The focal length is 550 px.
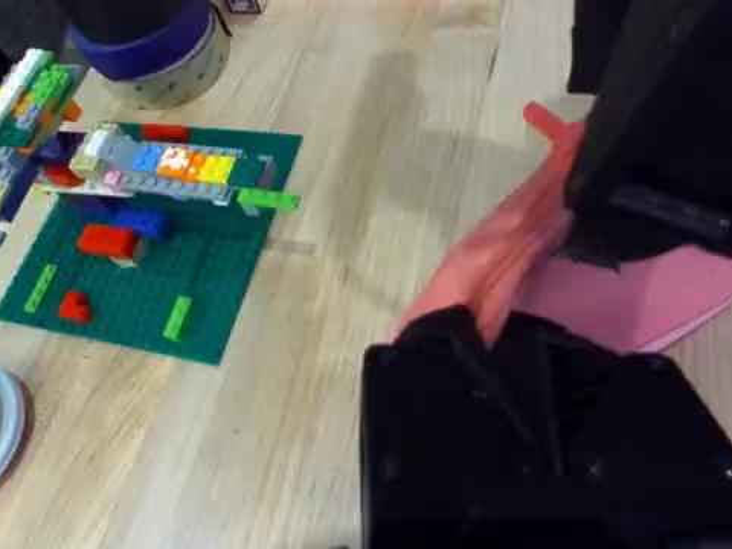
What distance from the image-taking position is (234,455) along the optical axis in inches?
10.83

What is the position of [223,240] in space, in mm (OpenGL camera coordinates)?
(-86, 21, -333)

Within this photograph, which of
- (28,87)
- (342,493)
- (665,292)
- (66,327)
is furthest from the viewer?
(66,327)

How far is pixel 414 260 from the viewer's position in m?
0.31

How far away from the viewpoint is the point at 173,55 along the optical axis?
0.38m

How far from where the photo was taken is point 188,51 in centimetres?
38.4

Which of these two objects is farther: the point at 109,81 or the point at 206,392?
the point at 109,81

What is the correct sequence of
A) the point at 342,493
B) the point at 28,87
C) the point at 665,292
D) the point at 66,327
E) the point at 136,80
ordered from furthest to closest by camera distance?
1. the point at 136,80
2. the point at 66,327
3. the point at 28,87
4. the point at 342,493
5. the point at 665,292

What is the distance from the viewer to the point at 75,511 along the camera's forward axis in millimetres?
276

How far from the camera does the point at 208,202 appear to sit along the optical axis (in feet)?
1.03

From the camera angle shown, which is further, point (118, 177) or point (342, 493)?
point (118, 177)

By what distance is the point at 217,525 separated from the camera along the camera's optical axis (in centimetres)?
26.1

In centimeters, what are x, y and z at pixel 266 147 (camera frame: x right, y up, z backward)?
(-6.6, 8.4, -36.4)

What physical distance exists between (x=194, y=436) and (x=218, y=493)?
32mm

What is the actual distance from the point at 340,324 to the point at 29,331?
19.5cm

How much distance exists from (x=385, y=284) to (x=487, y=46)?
185mm

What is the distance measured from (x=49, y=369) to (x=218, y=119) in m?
0.20

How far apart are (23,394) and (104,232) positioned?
10.3 cm

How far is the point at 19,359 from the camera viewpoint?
324 millimetres

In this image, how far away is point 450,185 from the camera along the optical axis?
0.33 m

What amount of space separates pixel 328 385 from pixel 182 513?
94 millimetres

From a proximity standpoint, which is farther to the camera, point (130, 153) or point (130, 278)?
point (130, 278)

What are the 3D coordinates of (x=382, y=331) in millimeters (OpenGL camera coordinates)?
(8, -30, -292)
